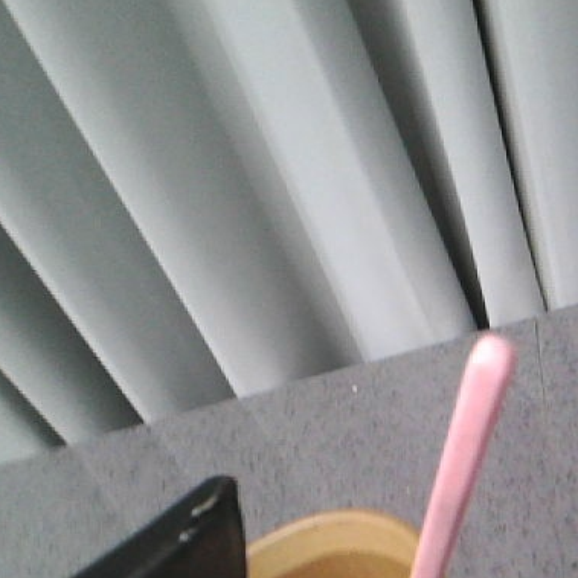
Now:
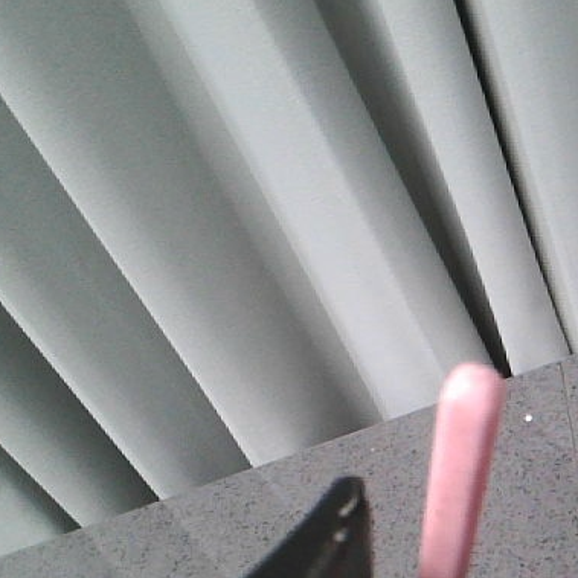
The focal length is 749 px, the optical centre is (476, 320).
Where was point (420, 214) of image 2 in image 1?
[413, 169]
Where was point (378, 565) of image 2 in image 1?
[359, 492]
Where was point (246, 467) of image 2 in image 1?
[231, 396]
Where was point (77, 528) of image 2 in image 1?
[63, 444]
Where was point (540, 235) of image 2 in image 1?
[526, 198]
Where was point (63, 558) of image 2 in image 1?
[52, 472]
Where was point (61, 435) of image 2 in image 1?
[53, 355]
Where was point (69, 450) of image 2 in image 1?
[60, 370]
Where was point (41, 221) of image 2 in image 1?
[43, 149]
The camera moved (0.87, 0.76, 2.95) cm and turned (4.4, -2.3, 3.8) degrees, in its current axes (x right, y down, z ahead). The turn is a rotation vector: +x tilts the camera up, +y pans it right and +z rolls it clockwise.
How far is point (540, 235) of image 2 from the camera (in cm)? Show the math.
Same point in image 1: (526, 198)
Lens distortion: small
With the camera's turn undone = (526, 198) rotated by (-4.4, 2.3, -3.8) degrees = (549, 252)
Disparity in y = 252 − 235 = 17 px
Pixels from centre = 252 − 320 = -68 px
Depth = (focal length × move down − pixels from centre × move ahead) ÷ disparity = (749 × 0.76 − (-68) × 2.95) ÷ 17 = (569.24 − (-200.6)) ÷ 17 = 769.84 ÷ 17 = 45.3 cm
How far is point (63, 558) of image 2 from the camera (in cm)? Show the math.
Same point in image 1: (52, 472)
Lens distortion: small
With the camera's turn undone = (52, 472) rotated by (-4.4, 2.3, -3.8) degrees = (96, 556)
Disparity in x = 96 − 63 = 33 px
Pixels from centre = 96 − 476 = -380 px
Depth = (focal length × move right − pixels from centre × move ahead) ÷ disparity = (749 × 0.87 − (-380) × 2.95) ÷ 33 = (651.63 − (-1121)) ÷ 33 = 1772.63 ÷ 33 = 53.7 cm
